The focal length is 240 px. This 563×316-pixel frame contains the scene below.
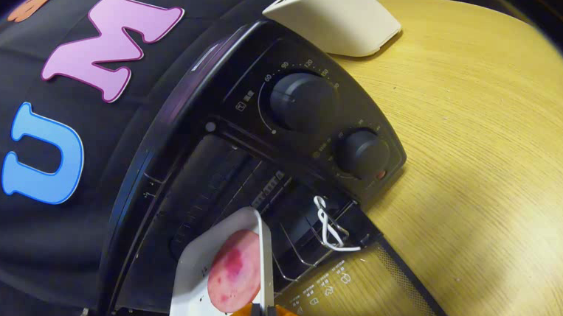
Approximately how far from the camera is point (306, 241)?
20.8 cm

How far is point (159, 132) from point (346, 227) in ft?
0.529

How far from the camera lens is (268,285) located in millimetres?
134

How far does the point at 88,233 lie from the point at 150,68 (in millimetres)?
627

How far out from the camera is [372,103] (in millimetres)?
156

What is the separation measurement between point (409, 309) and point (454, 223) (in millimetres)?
91

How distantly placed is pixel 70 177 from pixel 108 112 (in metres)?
0.256

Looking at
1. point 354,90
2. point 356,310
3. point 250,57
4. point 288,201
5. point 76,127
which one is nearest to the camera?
point 250,57

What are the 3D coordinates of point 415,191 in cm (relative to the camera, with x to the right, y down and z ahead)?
(12.8, 3.0, 20.3)

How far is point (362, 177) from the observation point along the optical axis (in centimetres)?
16.4

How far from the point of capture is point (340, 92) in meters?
0.141

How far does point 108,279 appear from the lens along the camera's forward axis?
0.136 meters

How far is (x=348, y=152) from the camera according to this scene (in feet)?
0.513

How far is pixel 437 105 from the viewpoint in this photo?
0.228 metres

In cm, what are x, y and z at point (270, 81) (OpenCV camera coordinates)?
(-0.5, -4.7, 12.2)

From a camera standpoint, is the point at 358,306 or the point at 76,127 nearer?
the point at 358,306

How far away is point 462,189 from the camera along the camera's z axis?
0.553ft

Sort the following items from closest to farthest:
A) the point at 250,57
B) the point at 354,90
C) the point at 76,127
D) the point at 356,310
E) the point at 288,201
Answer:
the point at 250,57, the point at 354,90, the point at 356,310, the point at 288,201, the point at 76,127

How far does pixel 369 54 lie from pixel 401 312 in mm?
396

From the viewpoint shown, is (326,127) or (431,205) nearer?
(326,127)

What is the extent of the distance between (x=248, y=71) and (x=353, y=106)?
72 mm

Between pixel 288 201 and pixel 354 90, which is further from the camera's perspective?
pixel 288 201

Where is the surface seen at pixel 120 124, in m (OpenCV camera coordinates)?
(-0.434, -0.134, 0.560)
